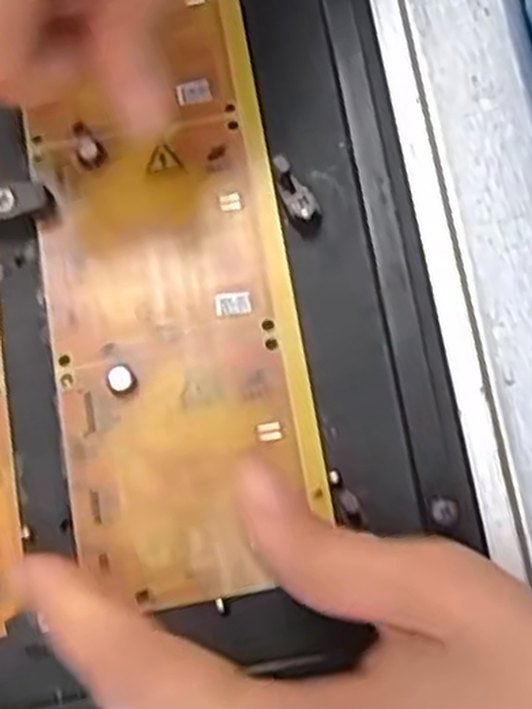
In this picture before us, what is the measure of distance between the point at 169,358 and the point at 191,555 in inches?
2.27

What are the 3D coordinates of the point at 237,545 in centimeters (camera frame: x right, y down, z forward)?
(-0.8, 5.4, 25.9)

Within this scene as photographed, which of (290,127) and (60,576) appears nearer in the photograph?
(60,576)

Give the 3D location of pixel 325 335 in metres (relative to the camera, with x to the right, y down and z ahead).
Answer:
(0.018, -0.006, 0.267)

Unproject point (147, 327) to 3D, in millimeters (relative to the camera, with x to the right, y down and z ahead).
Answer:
(-36, -8, 269)

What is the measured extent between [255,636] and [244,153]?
0.472 ft

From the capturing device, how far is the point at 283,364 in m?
0.267

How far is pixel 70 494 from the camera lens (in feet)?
0.854

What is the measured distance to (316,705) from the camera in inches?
7.22

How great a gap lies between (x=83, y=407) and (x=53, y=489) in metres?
0.025

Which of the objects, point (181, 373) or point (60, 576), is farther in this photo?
point (181, 373)

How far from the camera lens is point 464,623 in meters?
0.193

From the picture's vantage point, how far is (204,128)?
0.916ft

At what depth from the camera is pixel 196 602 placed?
0.837 ft

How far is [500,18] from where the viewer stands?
0.911 ft

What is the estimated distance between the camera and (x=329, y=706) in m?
0.183

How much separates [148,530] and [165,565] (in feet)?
0.036

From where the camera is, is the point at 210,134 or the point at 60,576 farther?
the point at 210,134

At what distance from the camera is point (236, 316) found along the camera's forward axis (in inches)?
10.59

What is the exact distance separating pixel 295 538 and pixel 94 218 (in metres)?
0.121

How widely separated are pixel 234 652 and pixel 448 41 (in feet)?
0.633
